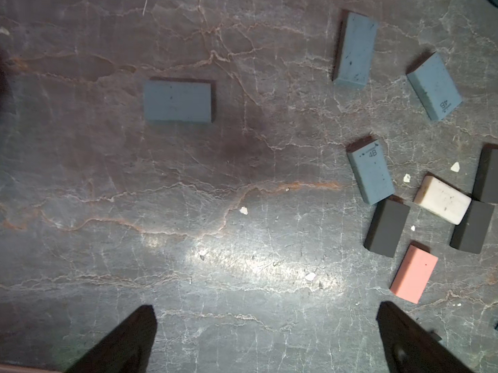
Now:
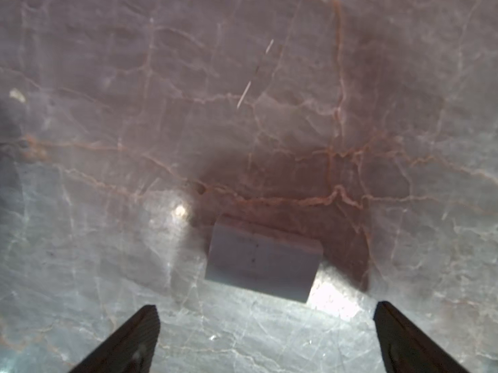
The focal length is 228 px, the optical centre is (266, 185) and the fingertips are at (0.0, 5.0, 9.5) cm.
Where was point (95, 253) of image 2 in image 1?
[70, 130]
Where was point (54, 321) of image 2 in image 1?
[47, 195]
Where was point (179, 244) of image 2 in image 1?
[126, 110]
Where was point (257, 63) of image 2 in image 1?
out of view
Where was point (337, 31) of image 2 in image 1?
out of view
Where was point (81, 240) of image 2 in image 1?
[59, 123]
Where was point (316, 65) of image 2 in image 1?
out of view
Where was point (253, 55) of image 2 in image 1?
out of view
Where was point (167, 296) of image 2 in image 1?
[126, 151]
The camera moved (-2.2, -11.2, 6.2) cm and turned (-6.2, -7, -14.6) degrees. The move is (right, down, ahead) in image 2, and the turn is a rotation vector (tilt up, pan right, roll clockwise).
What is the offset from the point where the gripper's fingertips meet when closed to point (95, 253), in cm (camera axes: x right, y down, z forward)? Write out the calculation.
Same point in image 1: (70, 130)
Lens distortion: small
With the camera's turn undone = (70, 130) rotated by (6.2, 7, 14.6) degrees = (128, 67)
Parallax in y = 67 - 253 = -186 px
Pixels from centre = 67 - 185 = -118 px
Depth = (focal length * move down - pixels from centre * move ahead) / parallax = (228 * (-11.2) - (-118) * 6.2) / (-186) = (-2553.6 - (-731.6)) / (-186) = -1822 / (-186) = 9.8 cm
Right of the camera ~ -7.3 cm
Down from the camera ~ 2.7 cm
Offset = (right, down, depth) - fingertips = (-7.3, 2.7, 9.8) - (0.0, 5.0, 9.5) = (-7.3, -2.3, 0.3) cm
Between the fingers? no
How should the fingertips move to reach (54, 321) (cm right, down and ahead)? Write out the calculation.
Same point in image 1: (47, 195)
Lens distortion: small
With the camera's turn undone = (47, 195) rotated by (6.2, 7, 14.6) degrees = (100, 123)
Parallax in y = 123 - 321 = -198 px
Pixels from centre = 123 - 185 = -62 px
Depth = (focal length * move down - pixels from centre * move ahead) / parallax = (228 * (-11.2) - (-62) * 6.2) / (-198) = (-2553.6 - (-384.4)) / (-198) = -2169.2 / (-198) = 11.0 cm
Right of the camera ~ -10.2 cm
Down from the camera ~ 6.2 cm
Offset = (right, down, depth) - fingertips = (-10.2, 6.2, 11.0) - (0.0, 5.0, 9.5) = (-10.2, 1.2, 1.5) cm
Between the fingers? no
